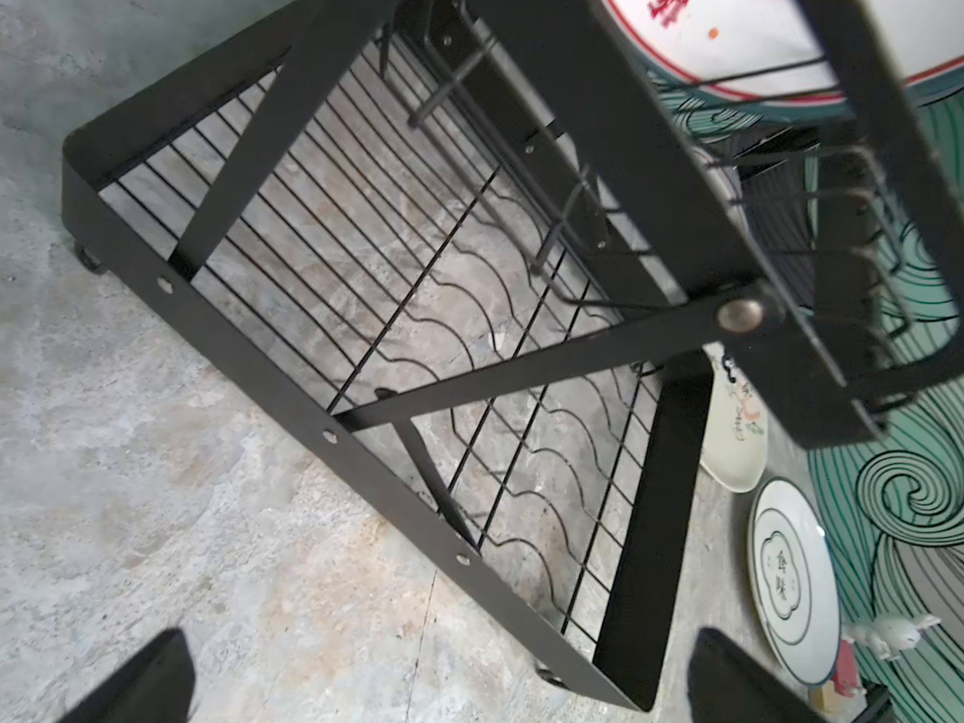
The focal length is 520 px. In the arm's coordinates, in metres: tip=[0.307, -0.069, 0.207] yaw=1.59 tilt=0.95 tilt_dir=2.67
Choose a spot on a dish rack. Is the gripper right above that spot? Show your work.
Dish rack: pixel (412, 205)
Where the gripper would land: (204, 589)
Error right in the picture: about 0.109 m
Error up in the picture: about 0.239 m
Picture right, in the arm's axes = (cos(yaw), sin(yaw)) = (cos(1.59), sin(1.59)) = (-0.019, 1.000)
Picture up, in the arm's axes = (-sin(yaw), cos(yaw)) = (-1.000, -0.019)
Move = error right * picture right + error up * picture up = 0.109 * (-0.019, 1.000) + 0.239 * (-1.000, -0.019) = (-0.241, 0.104) m
Target = tip + move = (0.307, -0.069) + (-0.241, 0.104) = (0.066, 0.035) m
Length of the move = sqrt((-0.241)^2 + 0.104^2) = 0.262 m
Lined up (within 0.02 m)? 0.262 >= 0.02, so no
